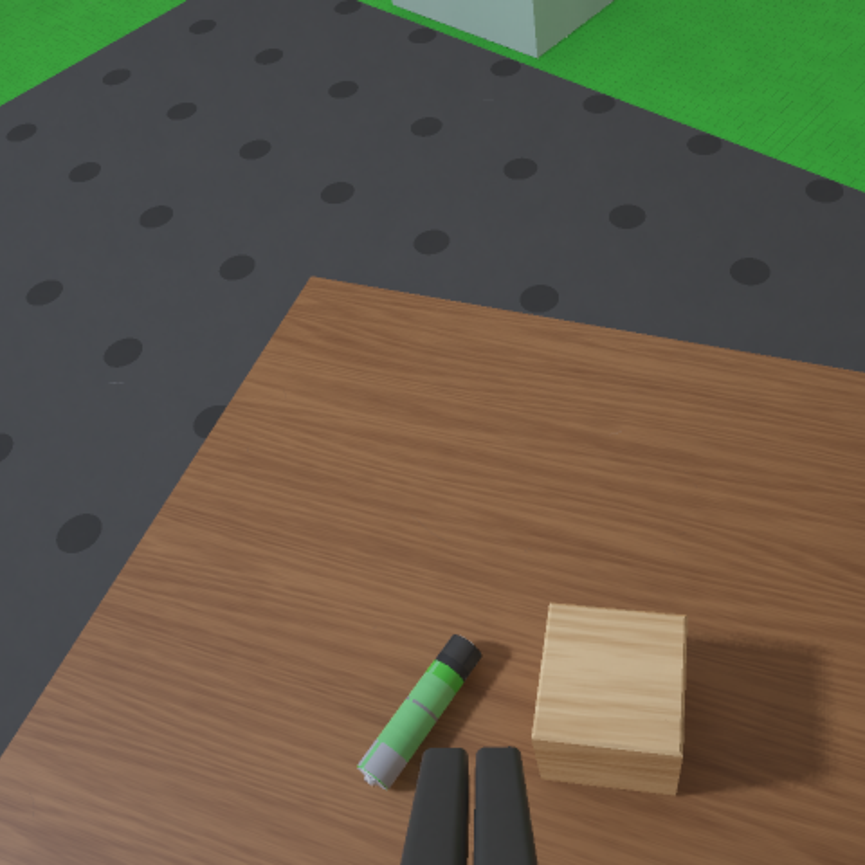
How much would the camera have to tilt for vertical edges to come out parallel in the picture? 52 deg
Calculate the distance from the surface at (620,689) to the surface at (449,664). 5.6 centimetres
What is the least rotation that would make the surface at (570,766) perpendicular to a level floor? 0 deg
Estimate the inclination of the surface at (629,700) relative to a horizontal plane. 0 deg
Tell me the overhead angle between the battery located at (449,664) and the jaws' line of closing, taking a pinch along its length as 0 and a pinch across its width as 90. 55 deg
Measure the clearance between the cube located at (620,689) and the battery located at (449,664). 2.1 centimetres
